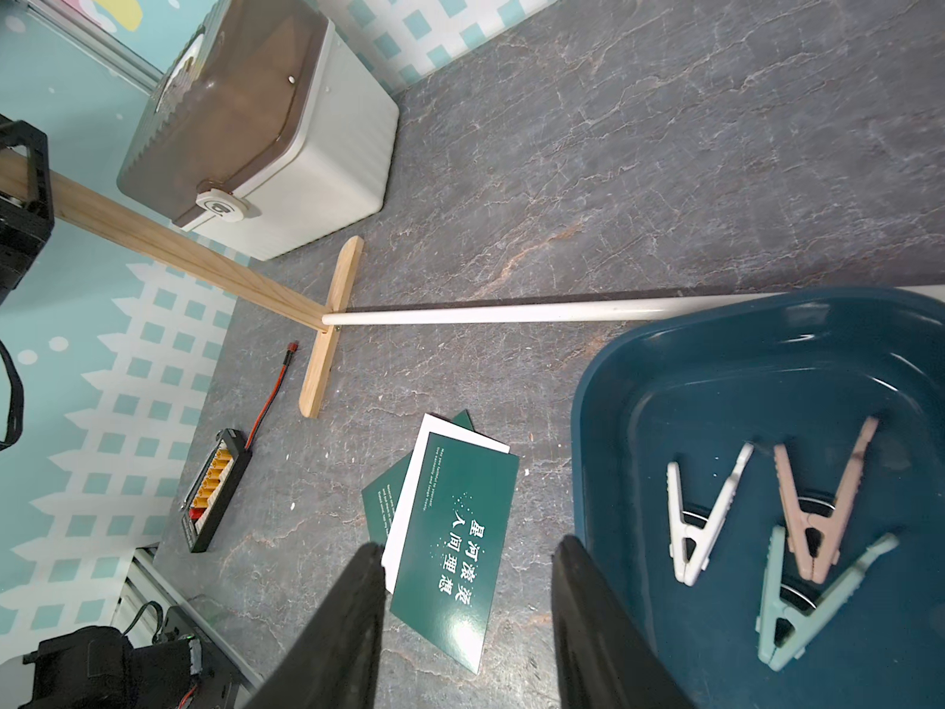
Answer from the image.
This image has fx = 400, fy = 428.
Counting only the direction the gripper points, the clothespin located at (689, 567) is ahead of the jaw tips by 87 mm.
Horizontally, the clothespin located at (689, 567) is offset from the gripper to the right.
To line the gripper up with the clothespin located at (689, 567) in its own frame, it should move 120 mm to the right and 114 mm down.
